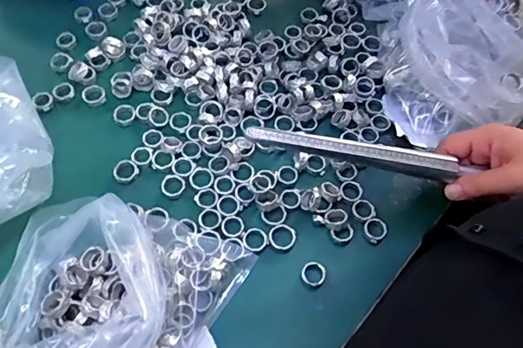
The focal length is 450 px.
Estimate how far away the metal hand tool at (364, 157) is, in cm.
36.5
